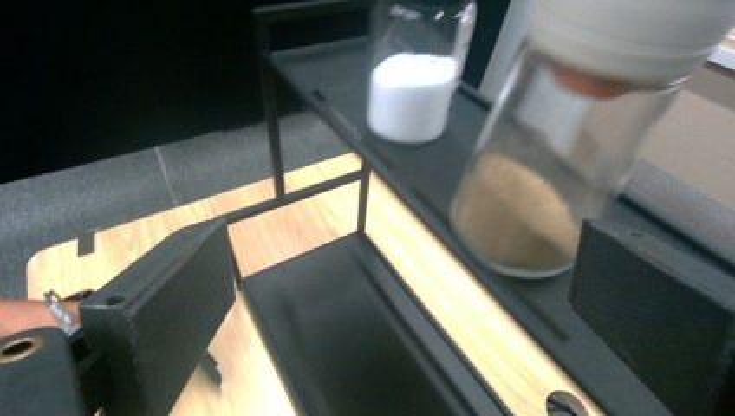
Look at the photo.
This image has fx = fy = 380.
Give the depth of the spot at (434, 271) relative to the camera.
around 53.0cm
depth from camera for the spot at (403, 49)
around 22.7cm
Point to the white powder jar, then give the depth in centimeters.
(415, 78), 23.4cm
